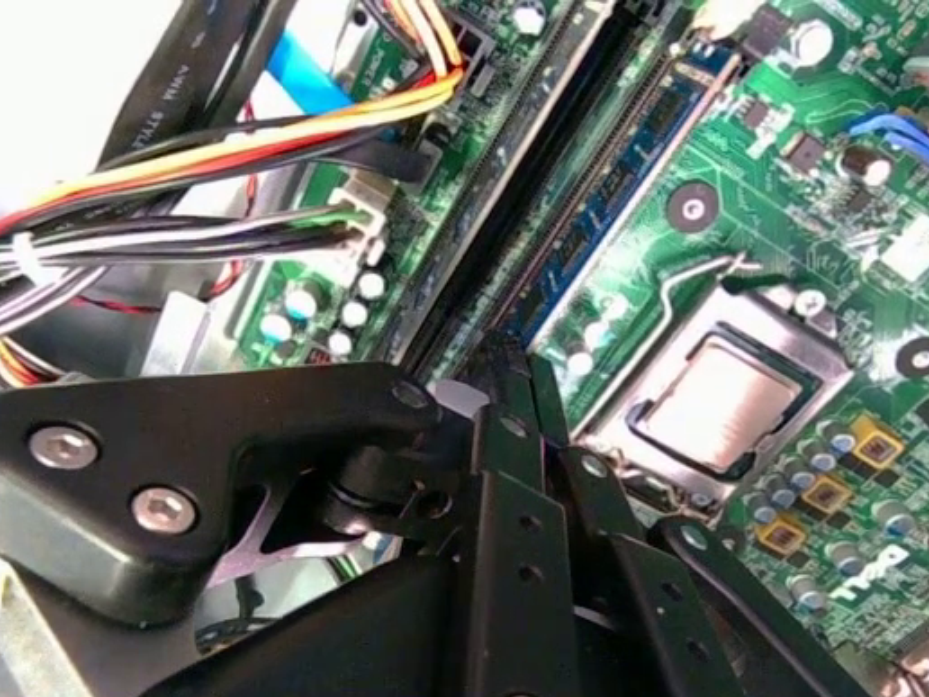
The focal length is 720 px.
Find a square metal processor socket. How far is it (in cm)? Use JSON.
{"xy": [730, 400], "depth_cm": 18.6}
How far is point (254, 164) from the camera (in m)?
0.118
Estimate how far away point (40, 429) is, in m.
0.077
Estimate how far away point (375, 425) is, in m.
0.109
